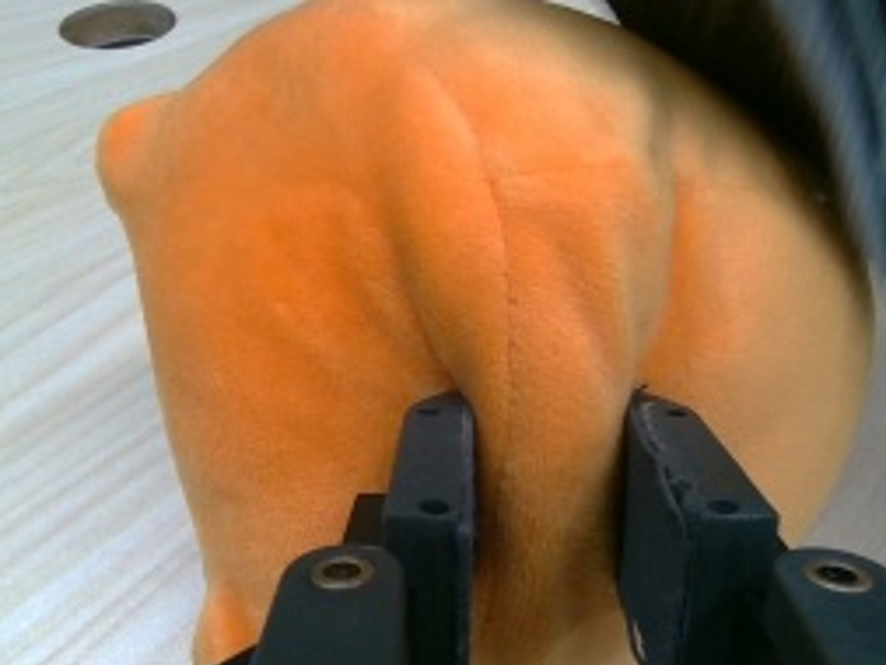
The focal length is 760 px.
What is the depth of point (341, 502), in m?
0.099
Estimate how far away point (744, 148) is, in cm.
11.1
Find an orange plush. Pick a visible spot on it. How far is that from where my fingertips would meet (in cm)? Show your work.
Where the fingertips would meet: pixel (545, 470), depth ≈ 11.4 cm
Orange plush: pixel (446, 201), depth ≈ 8.8 cm
Ahead = object depth − fingertip depth = 8.8 − 11.4 = -2.6 cm
Right of the fingertips ≈ -1.3 cm
Down from the fingertips ≈ -3.3 cm
Total distance = √(ahead² + right² + down²) = √((-2.6)² + (-1.3)² + (-3.3)²) = 4.4 cm
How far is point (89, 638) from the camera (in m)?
0.158
